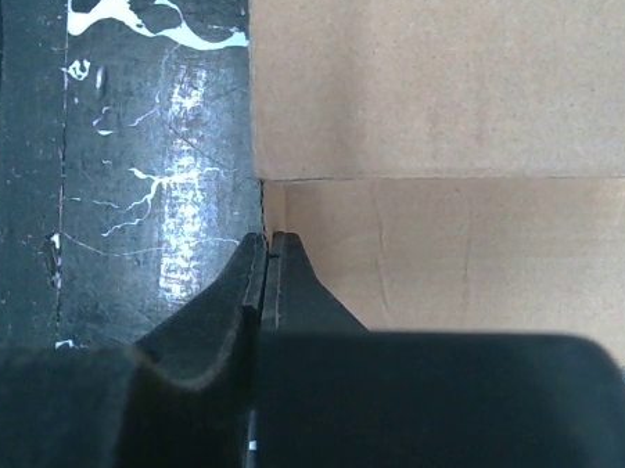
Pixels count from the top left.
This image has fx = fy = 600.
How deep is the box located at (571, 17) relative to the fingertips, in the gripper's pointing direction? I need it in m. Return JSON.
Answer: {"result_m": 0.01}
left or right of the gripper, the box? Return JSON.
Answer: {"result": "right"}
